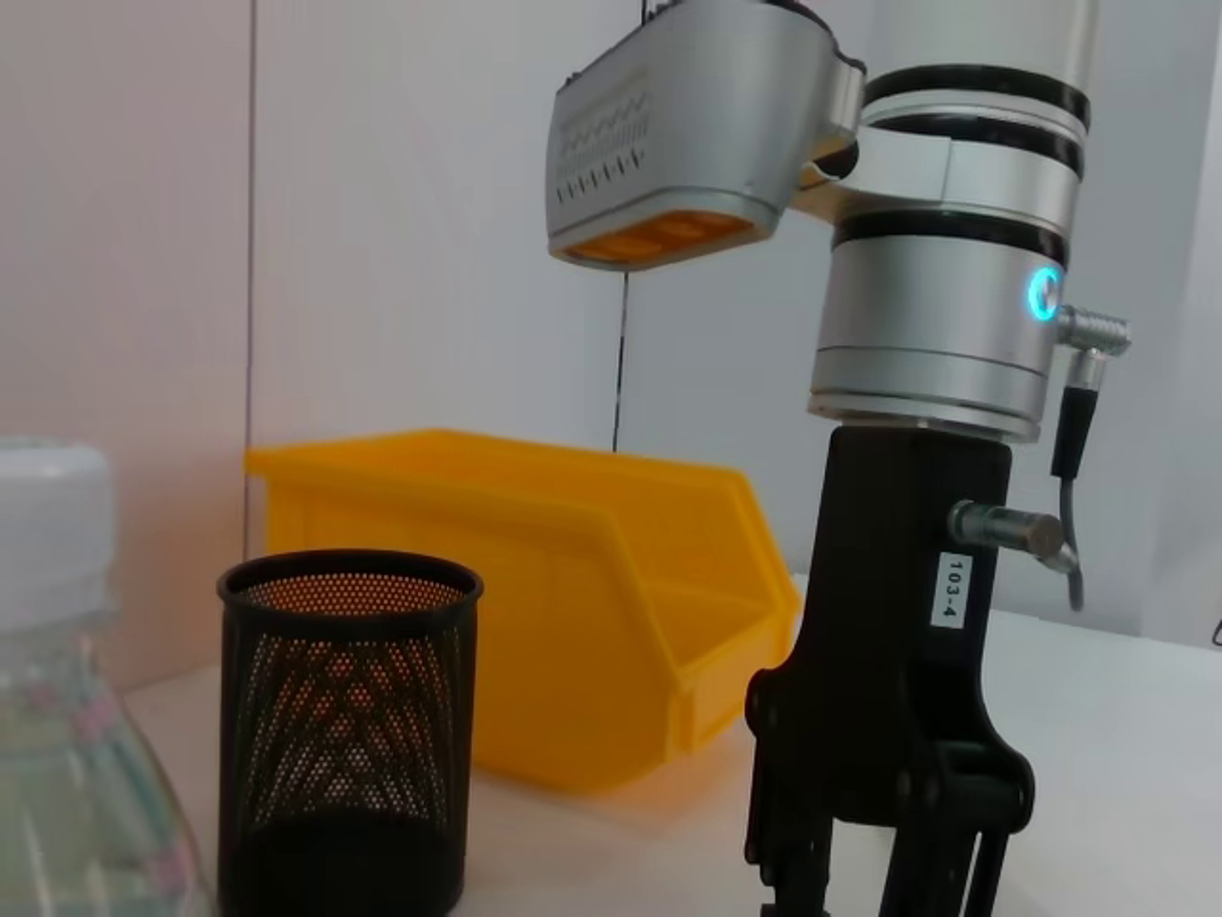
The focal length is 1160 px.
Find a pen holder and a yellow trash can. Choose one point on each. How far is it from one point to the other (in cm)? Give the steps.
Pen holder: at (342, 736), depth ≈ 34.3 cm
Yellow trash can: at (552, 593), depth ≈ 44.8 cm
Gap in the image plane ≈ 6.5 cm
Depth gap = 44.8 - 34.3 = 10.5 cm
Total distance = √(gap in the image plane² + depth gap²) = √(6.5² + 10.5²) = 12.3 cm
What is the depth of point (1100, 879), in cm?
43.0
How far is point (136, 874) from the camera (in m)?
0.141
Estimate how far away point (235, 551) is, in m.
0.596
